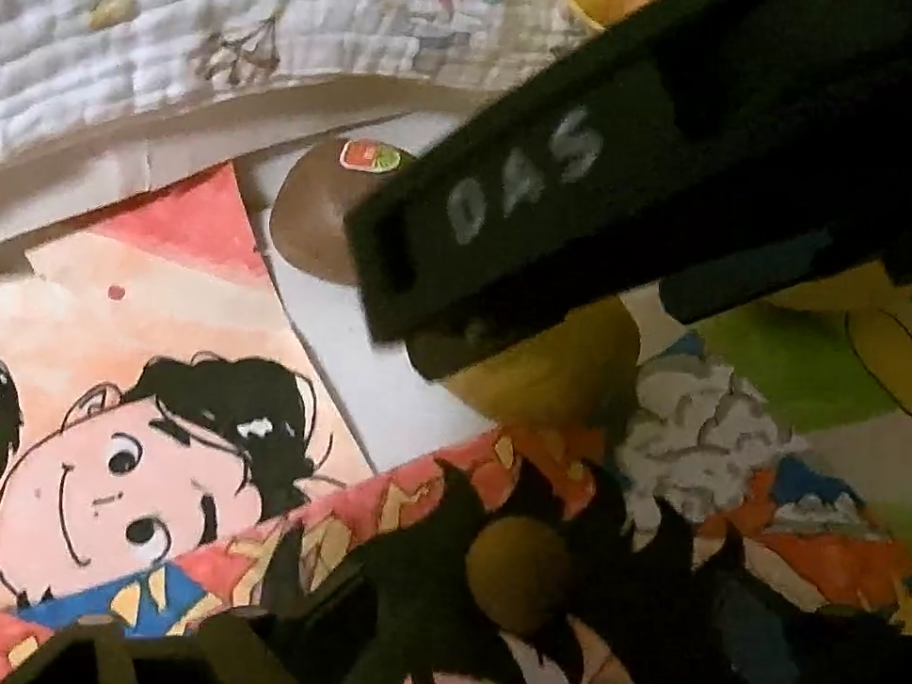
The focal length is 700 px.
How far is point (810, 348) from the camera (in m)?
0.268
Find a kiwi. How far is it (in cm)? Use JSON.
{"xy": [318, 216], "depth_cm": 22.7}
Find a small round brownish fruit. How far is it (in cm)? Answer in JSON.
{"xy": [520, 570], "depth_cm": 17.0}
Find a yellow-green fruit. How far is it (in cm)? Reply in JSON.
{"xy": [549, 367], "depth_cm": 19.5}
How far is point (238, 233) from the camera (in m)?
0.251
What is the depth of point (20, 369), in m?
0.204
